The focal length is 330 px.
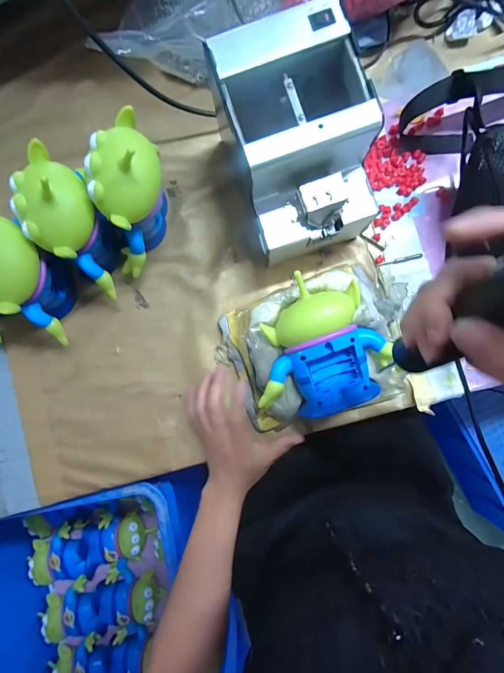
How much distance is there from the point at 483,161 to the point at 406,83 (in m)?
0.16

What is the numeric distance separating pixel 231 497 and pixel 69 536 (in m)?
0.62

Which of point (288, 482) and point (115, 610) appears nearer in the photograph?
point (288, 482)

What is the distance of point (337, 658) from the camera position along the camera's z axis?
0.608 feet

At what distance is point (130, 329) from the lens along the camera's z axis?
1.390 feet

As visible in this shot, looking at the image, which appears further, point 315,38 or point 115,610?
point 115,610

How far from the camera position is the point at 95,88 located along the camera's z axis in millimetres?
465

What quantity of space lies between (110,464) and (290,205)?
38.2cm

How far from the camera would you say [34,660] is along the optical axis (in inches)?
29.95

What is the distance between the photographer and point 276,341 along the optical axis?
353 mm

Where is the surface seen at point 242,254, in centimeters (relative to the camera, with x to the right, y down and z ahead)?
(-1.2, -10.5, 42.0)

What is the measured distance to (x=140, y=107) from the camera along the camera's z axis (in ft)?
1.47

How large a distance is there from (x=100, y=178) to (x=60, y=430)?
1.021ft

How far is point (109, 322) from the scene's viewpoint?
1.386 feet

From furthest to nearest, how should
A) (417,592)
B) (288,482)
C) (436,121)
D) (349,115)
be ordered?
1. (288,482)
2. (436,121)
3. (349,115)
4. (417,592)

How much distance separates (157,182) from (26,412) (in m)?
0.34

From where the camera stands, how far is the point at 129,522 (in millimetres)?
727

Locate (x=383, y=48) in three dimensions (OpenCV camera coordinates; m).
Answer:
(0.175, -0.382, 0.434)

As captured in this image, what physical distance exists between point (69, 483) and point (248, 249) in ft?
1.24

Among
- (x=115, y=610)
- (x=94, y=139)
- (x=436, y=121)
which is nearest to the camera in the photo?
(x=94, y=139)

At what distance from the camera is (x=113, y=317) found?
0.42 m

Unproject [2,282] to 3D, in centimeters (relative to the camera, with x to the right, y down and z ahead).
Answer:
(-24.3, -5.3, 31.9)

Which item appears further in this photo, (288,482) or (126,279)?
(288,482)
